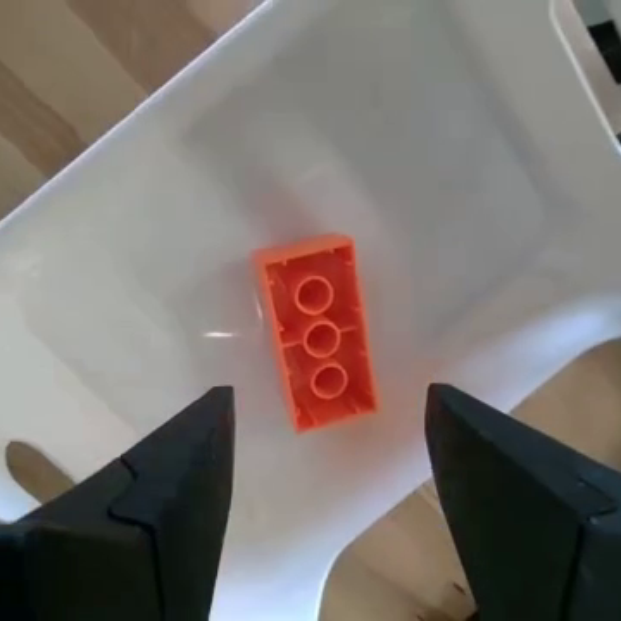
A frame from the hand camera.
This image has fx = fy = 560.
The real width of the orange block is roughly 0.03m.
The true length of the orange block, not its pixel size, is 0.07m.
